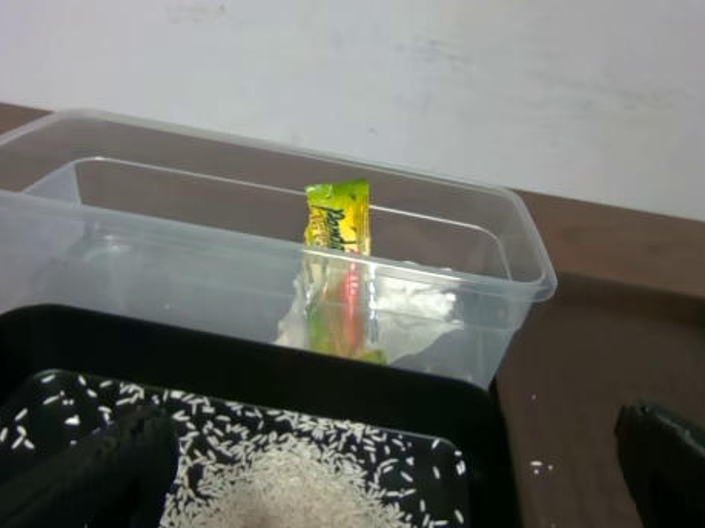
[request] How far must the end effector move forward until its tips are level with the black tray at column 40, row 338?
[reply] The black tray at column 40, row 338: 0.144 metres.
[request] Is the black tray at column 40, row 338 sitting left or right of the fingertips?
[reply] Left.
